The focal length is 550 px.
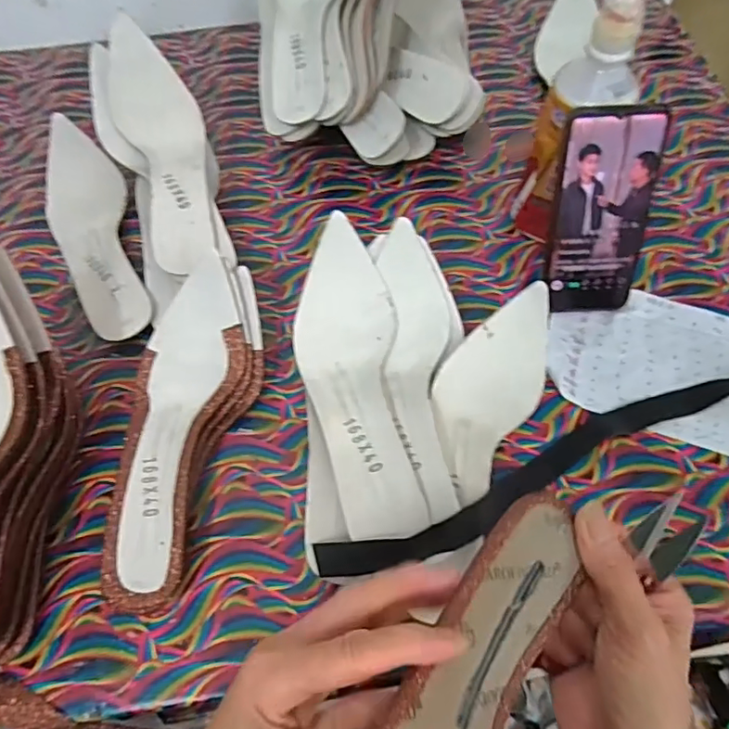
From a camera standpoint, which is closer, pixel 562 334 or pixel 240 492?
pixel 240 492

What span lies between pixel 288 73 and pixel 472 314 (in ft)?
0.965

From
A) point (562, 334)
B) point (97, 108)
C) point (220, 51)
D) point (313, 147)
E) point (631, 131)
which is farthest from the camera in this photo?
point (220, 51)

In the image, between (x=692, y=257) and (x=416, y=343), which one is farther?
(x=692, y=257)

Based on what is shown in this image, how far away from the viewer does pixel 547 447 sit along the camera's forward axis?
0.430 metres

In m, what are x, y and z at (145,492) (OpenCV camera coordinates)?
(-0.154, 0.090, 0.387)

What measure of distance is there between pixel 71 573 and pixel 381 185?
17.57 inches

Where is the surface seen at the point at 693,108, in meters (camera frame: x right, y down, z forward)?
(0.375, -0.291, 0.628)

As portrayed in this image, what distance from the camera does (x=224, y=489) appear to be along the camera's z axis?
41.9 centimetres

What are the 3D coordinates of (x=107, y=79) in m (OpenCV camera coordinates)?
(-0.246, -0.273, 0.526)

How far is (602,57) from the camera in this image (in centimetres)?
40.1

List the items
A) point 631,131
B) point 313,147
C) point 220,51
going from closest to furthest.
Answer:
point 631,131 → point 313,147 → point 220,51

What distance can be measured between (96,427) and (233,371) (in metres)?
0.124

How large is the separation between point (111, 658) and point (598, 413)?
1.298 feet

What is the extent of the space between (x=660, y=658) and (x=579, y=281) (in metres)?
0.304

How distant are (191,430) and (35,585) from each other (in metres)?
0.145

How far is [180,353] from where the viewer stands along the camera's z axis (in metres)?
0.433

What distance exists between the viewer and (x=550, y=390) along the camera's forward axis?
0.446m

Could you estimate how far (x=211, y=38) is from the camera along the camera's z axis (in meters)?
0.722

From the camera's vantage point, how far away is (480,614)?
25.3 centimetres

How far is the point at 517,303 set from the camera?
1.417 feet

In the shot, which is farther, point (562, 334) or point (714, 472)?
point (562, 334)

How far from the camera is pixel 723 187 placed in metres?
0.567
